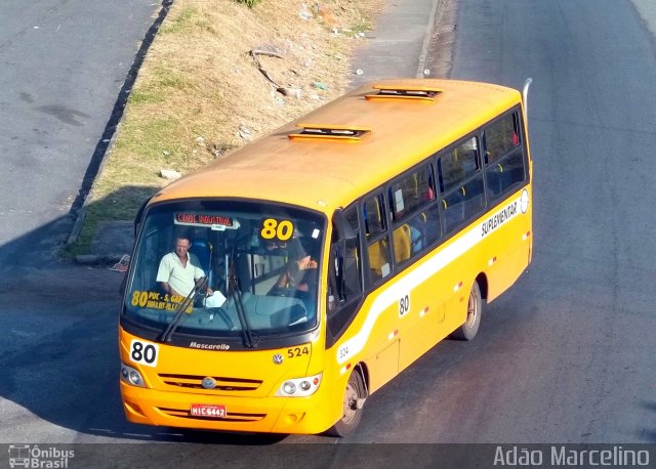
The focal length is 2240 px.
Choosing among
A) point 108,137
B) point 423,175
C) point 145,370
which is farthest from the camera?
point 108,137

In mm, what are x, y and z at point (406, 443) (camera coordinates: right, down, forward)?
(675, 1803, 19250)

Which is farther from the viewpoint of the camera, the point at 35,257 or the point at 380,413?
the point at 35,257

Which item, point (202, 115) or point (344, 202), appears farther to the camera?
point (202, 115)

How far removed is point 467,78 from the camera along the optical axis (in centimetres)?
4928

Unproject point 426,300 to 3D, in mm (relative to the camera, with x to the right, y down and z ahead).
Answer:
(962, 643, 21766)

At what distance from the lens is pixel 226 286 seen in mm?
17984

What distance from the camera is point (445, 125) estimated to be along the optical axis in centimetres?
2314

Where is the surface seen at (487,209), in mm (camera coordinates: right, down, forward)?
(1754, -276, 24625)

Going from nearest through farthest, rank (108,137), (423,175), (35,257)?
(423,175) → (35,257) → (108,137)

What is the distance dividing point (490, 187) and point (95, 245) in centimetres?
739

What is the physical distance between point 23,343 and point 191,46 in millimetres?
22635

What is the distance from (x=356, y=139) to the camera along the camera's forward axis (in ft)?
69.5

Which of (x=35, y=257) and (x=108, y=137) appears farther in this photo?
(x=108, y=137)

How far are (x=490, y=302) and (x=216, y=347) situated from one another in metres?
9.44

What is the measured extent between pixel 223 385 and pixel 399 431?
8.39 feet

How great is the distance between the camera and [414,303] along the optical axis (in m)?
21.2

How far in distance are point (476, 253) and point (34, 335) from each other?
198 inches

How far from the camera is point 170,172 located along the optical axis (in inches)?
1393

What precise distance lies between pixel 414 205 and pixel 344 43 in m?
34.7

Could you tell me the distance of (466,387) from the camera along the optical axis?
71.6 feet

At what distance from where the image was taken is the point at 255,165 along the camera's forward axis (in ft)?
65.2

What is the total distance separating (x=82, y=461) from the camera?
61.5 ft
